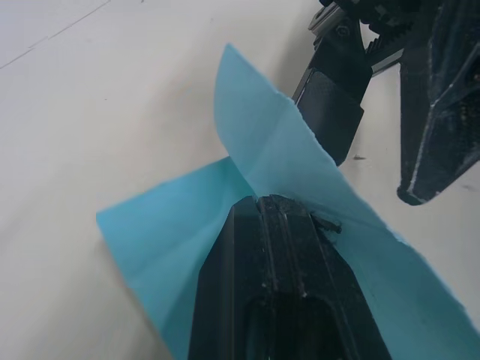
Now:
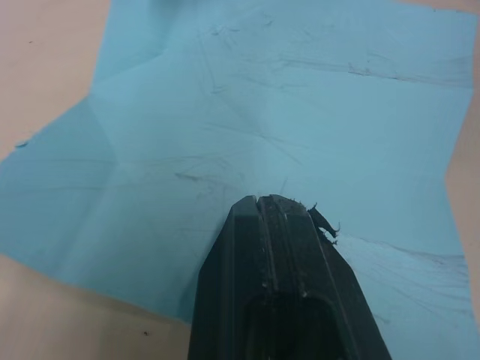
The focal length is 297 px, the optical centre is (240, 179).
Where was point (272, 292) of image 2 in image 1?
on the gripper
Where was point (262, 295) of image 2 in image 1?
on the gripper
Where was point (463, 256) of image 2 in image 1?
out of view
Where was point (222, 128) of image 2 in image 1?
hidden
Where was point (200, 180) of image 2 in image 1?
hidden
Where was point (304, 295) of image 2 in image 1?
on the gripper
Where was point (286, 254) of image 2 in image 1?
on the gripper
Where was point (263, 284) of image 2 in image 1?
on the gripper
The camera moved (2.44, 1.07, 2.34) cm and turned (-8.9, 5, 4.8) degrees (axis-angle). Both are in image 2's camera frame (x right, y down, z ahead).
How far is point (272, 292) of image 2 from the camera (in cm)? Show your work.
In image 1: it moves with the camera, so can't triangulate
Depth ≈ 5.6 cm
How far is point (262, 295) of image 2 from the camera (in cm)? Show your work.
In image 1: it moves with the camera, so can't triangulate
Depth ≈ 5.6 cm
